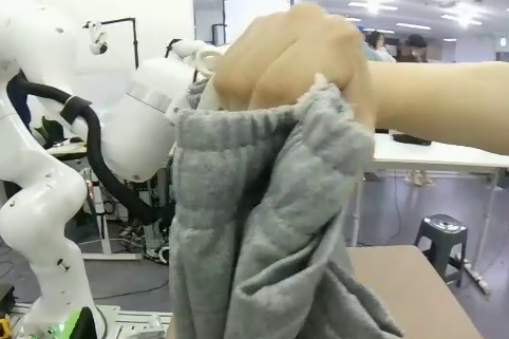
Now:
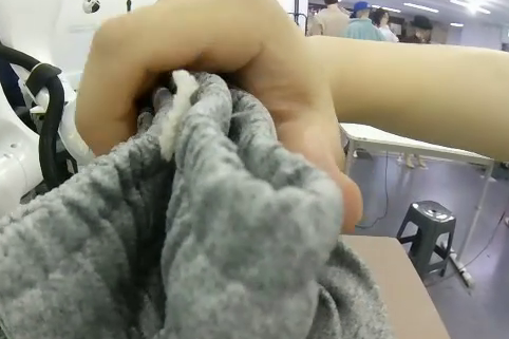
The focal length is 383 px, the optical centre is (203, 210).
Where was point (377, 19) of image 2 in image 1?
[373, 42]
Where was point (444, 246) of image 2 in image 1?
[457, 258]
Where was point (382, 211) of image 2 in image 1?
[395, 229]
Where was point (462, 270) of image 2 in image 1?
[477, 279]
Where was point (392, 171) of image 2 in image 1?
[401, 190]
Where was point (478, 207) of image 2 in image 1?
[488, 215]
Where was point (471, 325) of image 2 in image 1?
[491, 330]
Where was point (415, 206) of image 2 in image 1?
[427, 220]
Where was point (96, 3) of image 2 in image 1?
[104, 44]
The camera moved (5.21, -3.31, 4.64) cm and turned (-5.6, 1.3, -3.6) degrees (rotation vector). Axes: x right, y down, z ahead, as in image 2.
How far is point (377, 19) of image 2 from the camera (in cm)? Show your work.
In image 1: (373, 42)
Lens distortion: too large to triangulate
Depth ≈ 363.2 cm
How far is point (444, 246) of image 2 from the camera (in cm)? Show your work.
In image 1: (457, 258)
Lens distortion: too large to triangulate
Depth ≈ 209.0 cm
